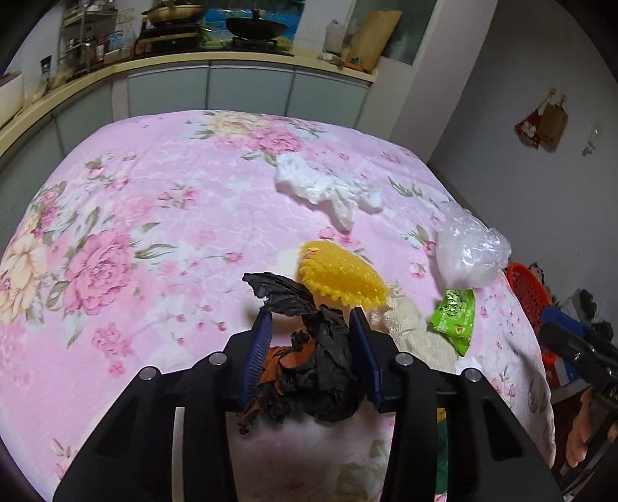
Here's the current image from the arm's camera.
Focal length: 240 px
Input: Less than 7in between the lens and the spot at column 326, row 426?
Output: yep
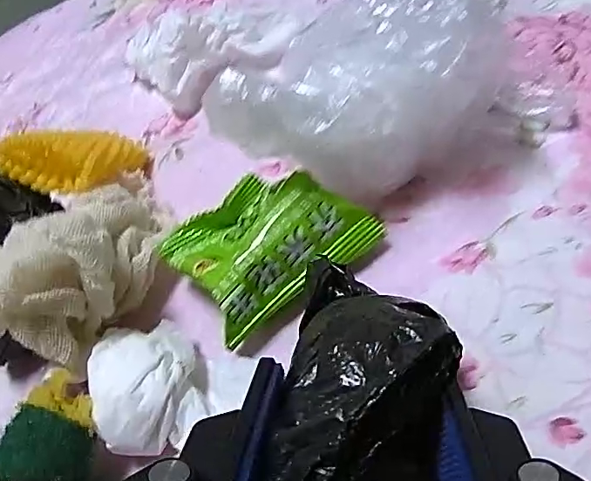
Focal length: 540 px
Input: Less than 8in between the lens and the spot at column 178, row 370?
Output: yep
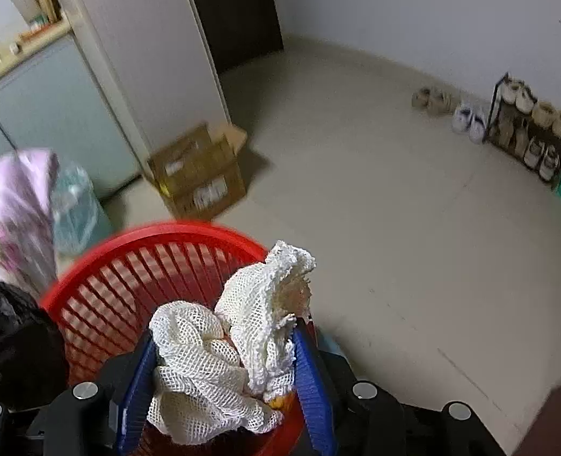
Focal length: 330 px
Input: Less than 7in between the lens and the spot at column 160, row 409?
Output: yep
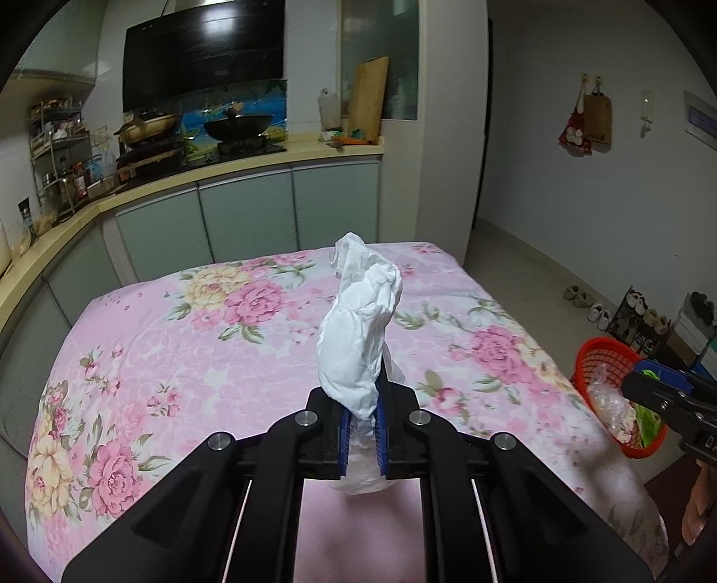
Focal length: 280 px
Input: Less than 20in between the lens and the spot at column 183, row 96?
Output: nope
